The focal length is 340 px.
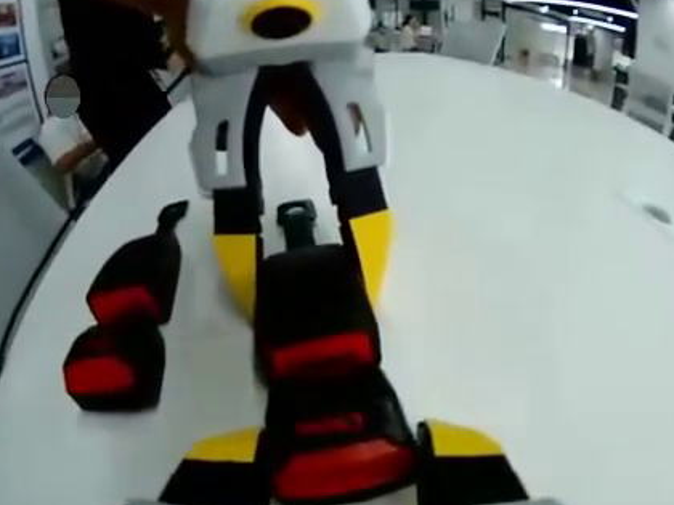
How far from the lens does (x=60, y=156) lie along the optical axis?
118.3cm

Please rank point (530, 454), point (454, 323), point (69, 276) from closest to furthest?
1. point (530, 454)
2. point (454, 323)
3. point (69, 276)

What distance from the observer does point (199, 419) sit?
0.423ft

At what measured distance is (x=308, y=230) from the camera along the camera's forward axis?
229 millimetres

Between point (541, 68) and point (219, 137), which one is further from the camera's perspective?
point (541, 68)

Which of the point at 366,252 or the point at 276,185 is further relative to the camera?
the point at 276,185

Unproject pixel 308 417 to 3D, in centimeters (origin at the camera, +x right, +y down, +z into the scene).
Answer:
(-0.9, 5.4, 10.1)

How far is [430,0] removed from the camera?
4.275 meters

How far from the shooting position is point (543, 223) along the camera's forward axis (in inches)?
9.11

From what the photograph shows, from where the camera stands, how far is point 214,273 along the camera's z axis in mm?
210

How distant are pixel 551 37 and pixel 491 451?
6.470 metres

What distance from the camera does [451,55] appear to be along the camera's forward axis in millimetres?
1311

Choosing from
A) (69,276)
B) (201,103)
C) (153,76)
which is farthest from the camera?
(153,76)

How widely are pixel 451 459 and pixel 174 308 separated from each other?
17.2 cm

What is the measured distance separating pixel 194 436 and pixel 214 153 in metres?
0.129

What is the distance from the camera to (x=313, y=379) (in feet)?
0.401

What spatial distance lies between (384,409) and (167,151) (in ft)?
1.584

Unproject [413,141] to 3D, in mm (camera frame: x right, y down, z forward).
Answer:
(88, -130, 374)

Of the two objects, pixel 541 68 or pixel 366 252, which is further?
pixel 541 68

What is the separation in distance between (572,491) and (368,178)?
6.75 inches

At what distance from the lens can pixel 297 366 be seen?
0.404 ft

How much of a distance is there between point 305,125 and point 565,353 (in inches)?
7.29

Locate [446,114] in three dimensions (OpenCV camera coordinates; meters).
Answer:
(0.165, -0.211, 0.465)
